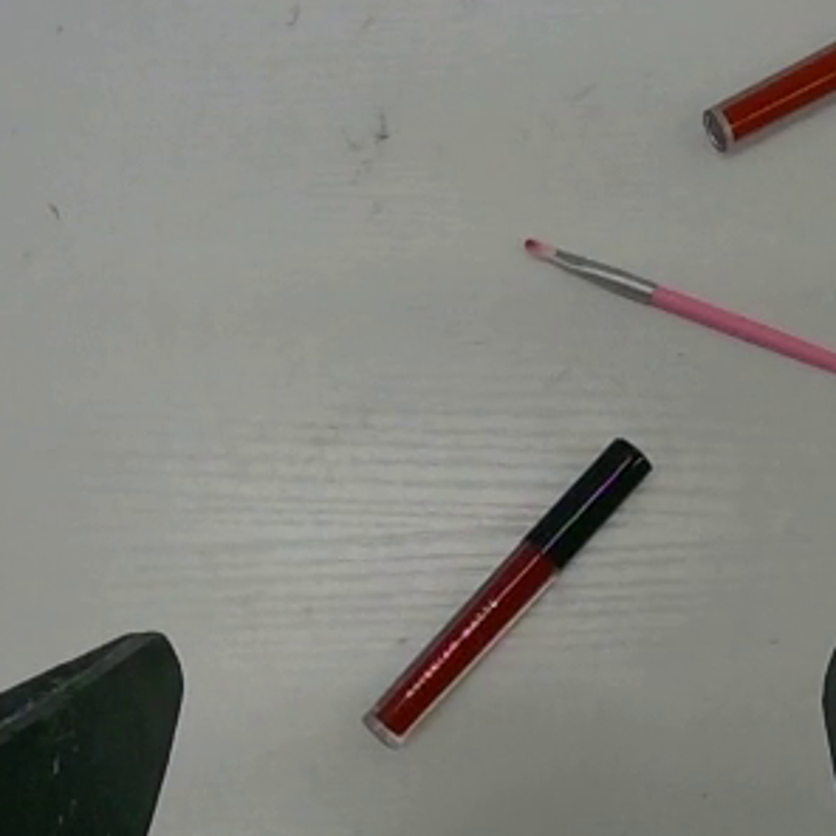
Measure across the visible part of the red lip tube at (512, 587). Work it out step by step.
True size ≈ 10.3 cm
Opposite edges: (378, 738), (637, 450)
Apparent size = √((637 − 378)² + (738 − 450)²) = 387 px
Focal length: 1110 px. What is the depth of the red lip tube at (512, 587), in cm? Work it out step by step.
Distance = focal length × true size / apparent size = 1110 × 10.3 / 387 = 29.5 cm
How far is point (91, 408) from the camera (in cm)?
30.8
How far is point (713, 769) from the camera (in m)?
0.301
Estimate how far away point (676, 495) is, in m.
0.307
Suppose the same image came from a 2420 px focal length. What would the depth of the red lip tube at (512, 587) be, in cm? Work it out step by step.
Distance = focal length × true size / apparent size = 2420 × 10.3 / 387 = 64.4 cm
